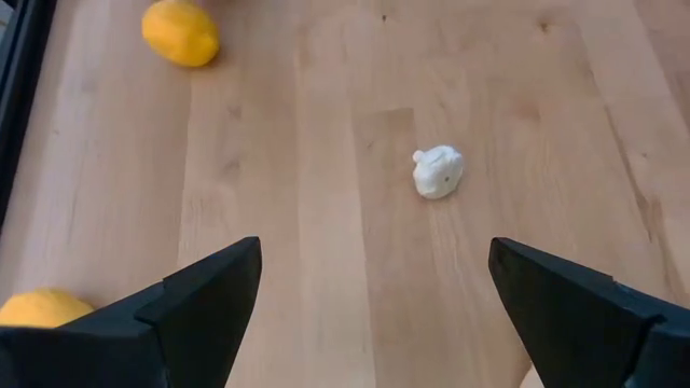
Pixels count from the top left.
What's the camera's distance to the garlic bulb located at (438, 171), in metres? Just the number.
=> 0.226
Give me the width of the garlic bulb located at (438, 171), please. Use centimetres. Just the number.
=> 3.4
